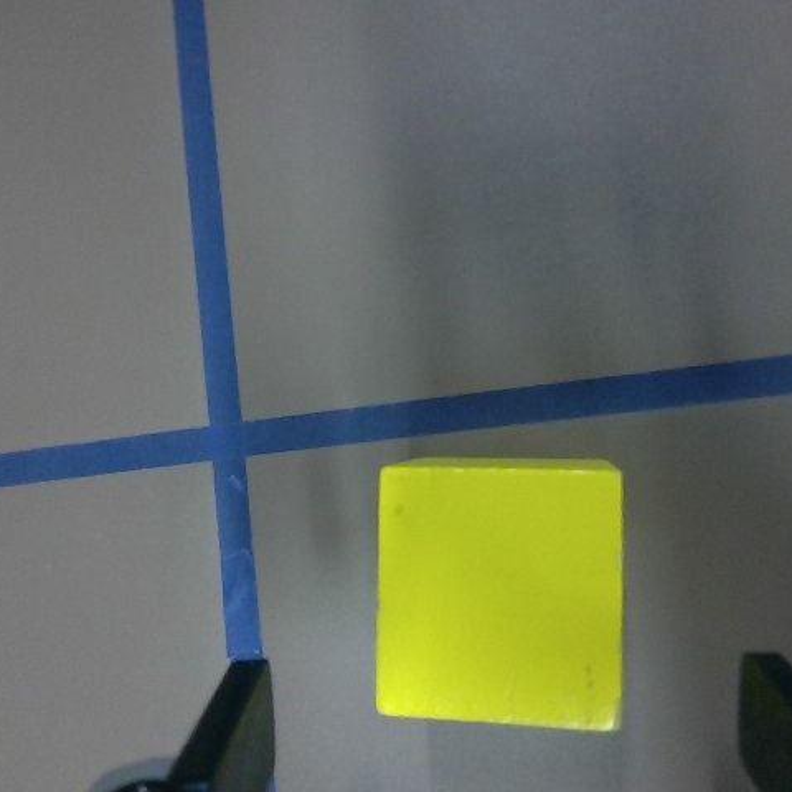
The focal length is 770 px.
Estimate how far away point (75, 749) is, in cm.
24.4
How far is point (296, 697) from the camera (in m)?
0.232
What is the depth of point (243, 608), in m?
0.235
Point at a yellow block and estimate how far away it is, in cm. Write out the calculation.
Pixel: (500, 591)
Endpoints: (498, 723), (502, 461)
Size in the image = √((502 − 498)² + (723 − 461)²) = 262 px
True size ≈ 5.6 cm
Depth = focal length × true size / size in the image = 770 × 5.6 / 262 = 16.5 cm
